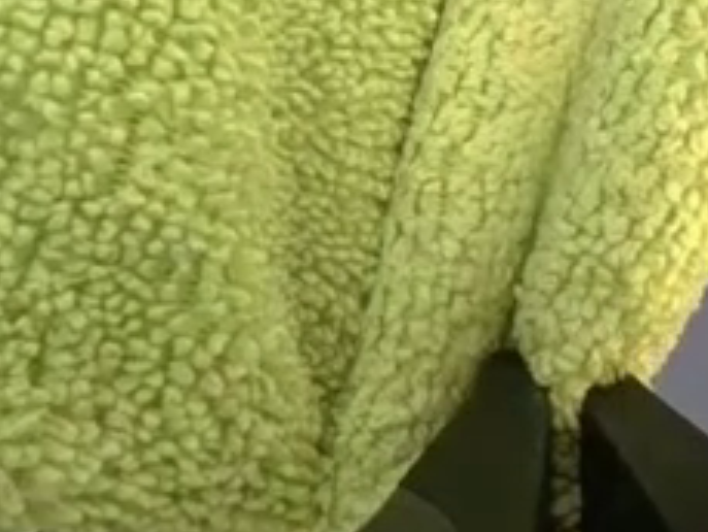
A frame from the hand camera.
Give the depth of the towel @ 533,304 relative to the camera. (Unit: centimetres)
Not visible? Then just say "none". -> 10.8 cm
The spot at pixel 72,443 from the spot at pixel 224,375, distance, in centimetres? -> 1.7 cm
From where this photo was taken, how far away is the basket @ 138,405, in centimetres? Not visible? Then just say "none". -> none
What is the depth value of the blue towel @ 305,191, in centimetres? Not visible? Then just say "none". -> none
